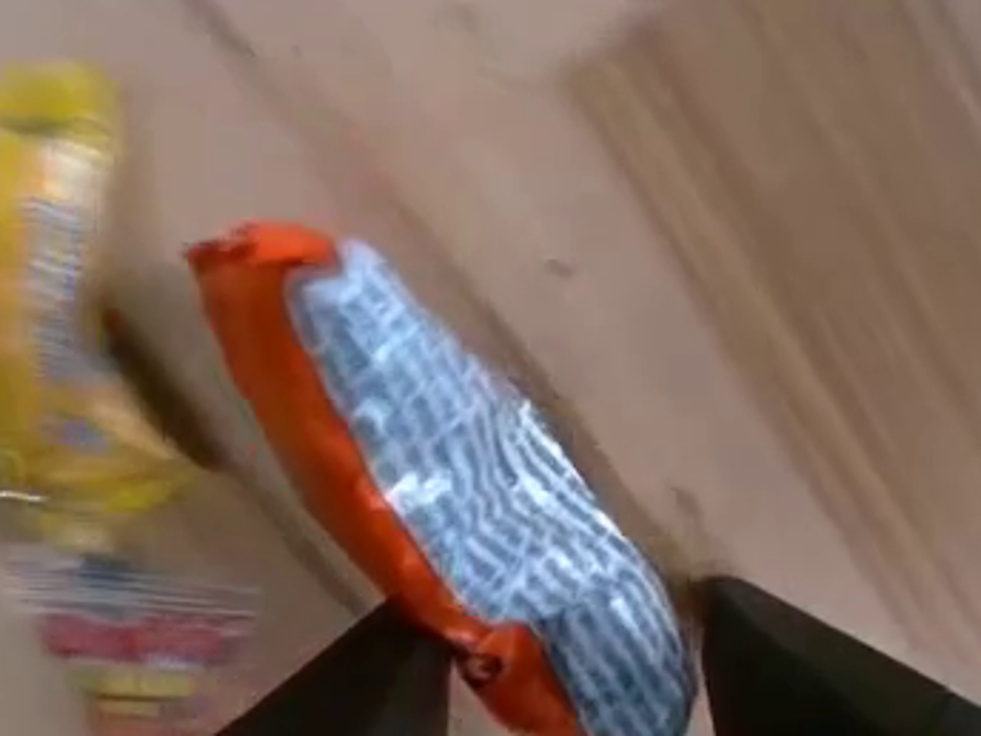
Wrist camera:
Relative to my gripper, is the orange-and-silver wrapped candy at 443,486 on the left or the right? My answer: left.
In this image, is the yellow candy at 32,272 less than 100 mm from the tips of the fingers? yes
